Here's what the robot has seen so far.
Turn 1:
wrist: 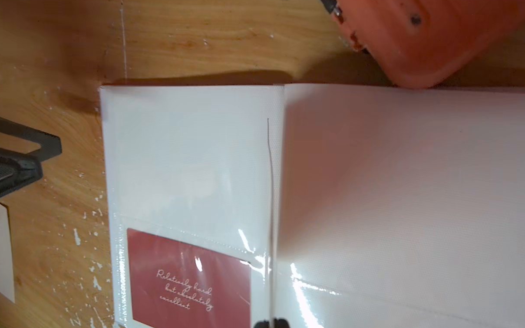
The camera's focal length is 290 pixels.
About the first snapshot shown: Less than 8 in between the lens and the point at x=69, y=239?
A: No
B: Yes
A
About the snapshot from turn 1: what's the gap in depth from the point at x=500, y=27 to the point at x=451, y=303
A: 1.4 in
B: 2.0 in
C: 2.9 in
B
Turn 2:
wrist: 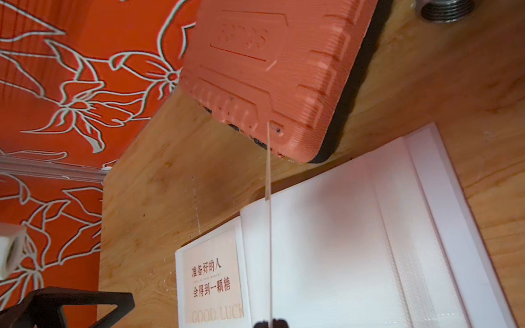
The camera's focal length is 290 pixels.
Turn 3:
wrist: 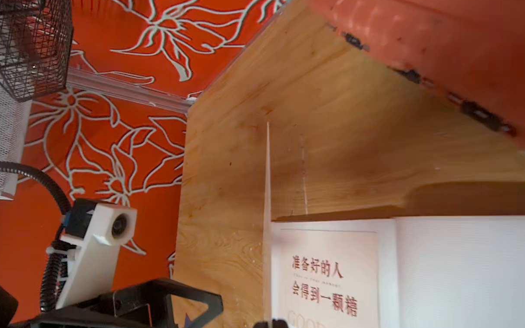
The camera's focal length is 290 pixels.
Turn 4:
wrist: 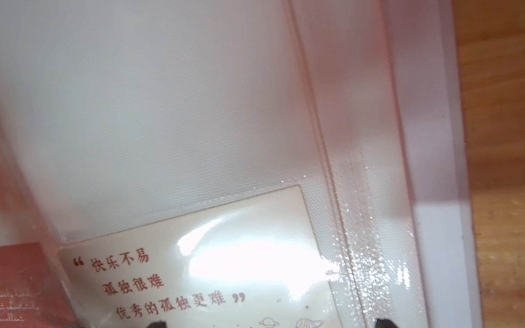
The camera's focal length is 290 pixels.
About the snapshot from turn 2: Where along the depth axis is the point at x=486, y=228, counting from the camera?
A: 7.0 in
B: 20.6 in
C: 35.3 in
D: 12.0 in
A
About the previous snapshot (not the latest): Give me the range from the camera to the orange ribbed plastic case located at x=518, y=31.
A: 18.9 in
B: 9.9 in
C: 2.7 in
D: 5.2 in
D
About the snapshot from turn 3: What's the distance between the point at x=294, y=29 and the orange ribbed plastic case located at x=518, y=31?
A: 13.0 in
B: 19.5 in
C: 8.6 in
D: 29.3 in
A
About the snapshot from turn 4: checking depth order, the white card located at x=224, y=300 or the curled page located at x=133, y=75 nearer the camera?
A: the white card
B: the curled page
B
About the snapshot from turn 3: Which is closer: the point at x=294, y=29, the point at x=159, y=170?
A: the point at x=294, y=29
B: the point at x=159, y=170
A
